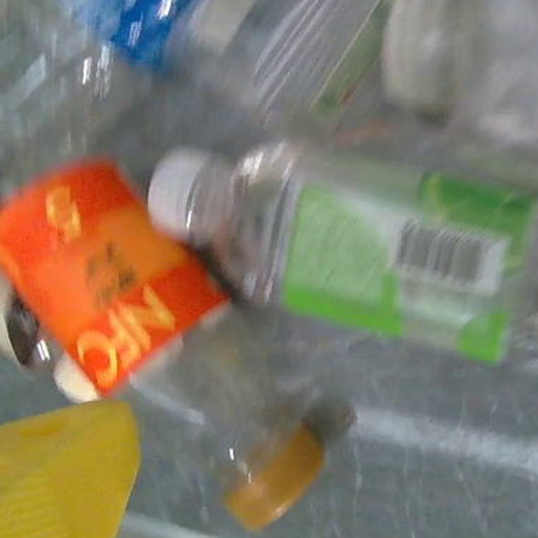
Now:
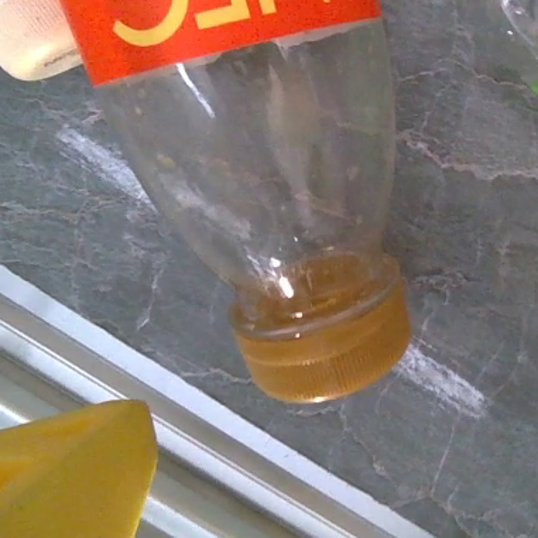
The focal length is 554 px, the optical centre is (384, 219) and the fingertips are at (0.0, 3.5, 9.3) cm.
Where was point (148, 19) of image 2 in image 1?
[105, 366]
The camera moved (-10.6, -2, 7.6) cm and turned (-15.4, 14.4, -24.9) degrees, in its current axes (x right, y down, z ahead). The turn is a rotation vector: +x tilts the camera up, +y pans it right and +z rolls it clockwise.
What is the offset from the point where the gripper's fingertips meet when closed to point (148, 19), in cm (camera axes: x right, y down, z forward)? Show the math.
Match in image 1: (105, 366)
Lens distortion: small
Without the rotation = (105, 366) rotated by (15.4, -14.4, 24.9) degrees = (-105, 43)
Shift in x = -105 − 148 = -253 px
Pixels from centre = -105 − 384 = -489 px
Depth = (focal length × move right − pixels from centre × move ahead) ÷ shift = (554 × (-10.6) − (-489) × 7.6) ÷ (-253) = (-5872.4 − (-3716.4)) ÷ (-253) = -2156 ÷ (-253) = 8.5 cm
Right of the camera = (x − centre x) × depth ÷ focal length = (148 − 384) × 8.5 ÷ 554 = -3.6 cm
Down from the camera = (y − centre y) × depth ÷ focal length = (19 − 219) × 8.5 ÷ 554 = -3.1 cm
Offset = (right, down, depth) − fingertips = (-3.6, -3.1, 8.5) − (0.0, 3.5, 9.3) = (-3.6, -6.6, -0.8) cm
If I closed now, would that point be between the fingertips? no
